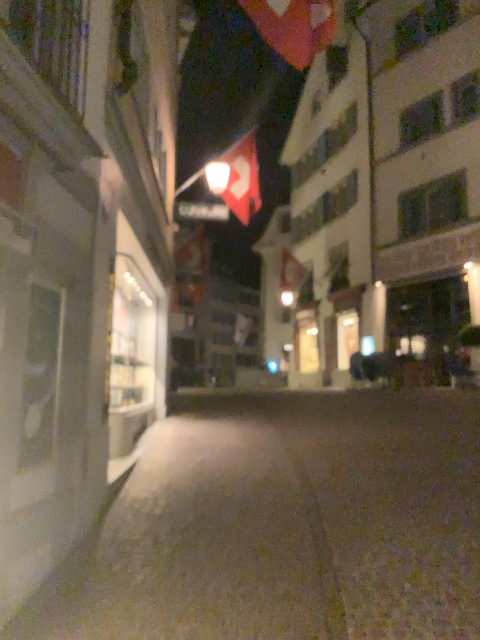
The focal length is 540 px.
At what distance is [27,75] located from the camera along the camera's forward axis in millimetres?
2494

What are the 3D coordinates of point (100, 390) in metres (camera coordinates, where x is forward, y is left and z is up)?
(4.23, 1.08, -0.60)

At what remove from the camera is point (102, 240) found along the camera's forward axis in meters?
4.17

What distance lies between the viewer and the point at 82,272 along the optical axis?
378 cm

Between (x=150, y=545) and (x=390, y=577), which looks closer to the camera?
(x=390, y=577)

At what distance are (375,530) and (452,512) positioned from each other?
736 mm

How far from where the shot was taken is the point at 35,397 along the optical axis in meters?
3.08

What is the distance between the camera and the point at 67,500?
3.57 meters

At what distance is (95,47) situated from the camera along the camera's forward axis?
148 inches

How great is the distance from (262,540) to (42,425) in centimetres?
182

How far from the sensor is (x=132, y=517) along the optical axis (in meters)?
4.28

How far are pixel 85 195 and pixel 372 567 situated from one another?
125 inches

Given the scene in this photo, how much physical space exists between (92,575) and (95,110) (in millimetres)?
3069

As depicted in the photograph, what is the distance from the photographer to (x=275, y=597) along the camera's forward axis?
316cm

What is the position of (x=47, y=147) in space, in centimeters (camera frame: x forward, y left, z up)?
(286, 101, 87)

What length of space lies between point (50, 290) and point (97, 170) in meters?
1.15

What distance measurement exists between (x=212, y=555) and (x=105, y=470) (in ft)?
4.05

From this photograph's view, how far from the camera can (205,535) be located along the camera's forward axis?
13.0ft

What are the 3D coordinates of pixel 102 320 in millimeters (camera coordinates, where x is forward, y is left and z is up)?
(4270, 1075, -55)
